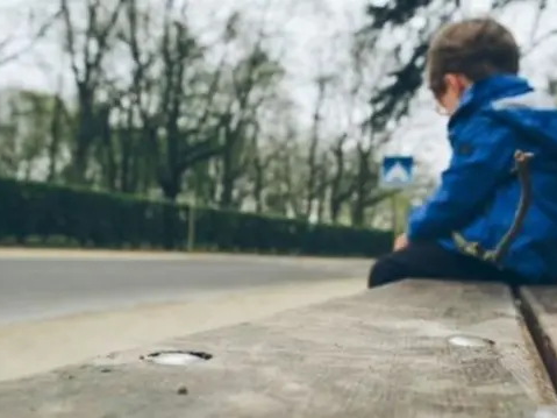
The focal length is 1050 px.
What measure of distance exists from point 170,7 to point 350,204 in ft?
80.4

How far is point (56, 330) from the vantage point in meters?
7.11

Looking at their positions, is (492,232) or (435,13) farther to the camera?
(435,13)

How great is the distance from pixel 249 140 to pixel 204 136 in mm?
4828

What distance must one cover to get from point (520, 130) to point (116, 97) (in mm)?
36928

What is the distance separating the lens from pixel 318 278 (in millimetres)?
17550

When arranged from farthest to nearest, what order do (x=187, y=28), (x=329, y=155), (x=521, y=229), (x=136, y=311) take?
(x=329, y=155)
(x=187, y=28)
(x=136, y=311)
(x=521, y=229)

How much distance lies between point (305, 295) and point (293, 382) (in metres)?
11.5

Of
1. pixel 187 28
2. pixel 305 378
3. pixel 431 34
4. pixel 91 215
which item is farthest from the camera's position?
pixel 187 28

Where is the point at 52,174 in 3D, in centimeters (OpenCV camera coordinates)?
(-885, -137, 4151)

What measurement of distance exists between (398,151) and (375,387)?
155 feet

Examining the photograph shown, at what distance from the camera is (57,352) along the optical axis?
19.7 feet

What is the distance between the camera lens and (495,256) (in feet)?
10.1

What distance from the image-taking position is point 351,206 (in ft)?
193

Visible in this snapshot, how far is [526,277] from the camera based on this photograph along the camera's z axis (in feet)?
10.3

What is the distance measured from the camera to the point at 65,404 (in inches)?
36.2

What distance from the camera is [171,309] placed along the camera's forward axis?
9.32m

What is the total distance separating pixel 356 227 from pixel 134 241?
824 inches

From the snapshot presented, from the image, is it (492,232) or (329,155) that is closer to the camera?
(492,232)

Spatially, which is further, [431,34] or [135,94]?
[135,94]

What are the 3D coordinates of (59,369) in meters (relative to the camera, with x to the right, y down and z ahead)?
(-0.23, 0.17, 1.11)

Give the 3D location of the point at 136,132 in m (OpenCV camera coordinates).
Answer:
(-5.70, -3.08, 42.38)

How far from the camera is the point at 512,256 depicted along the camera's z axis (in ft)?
10.1
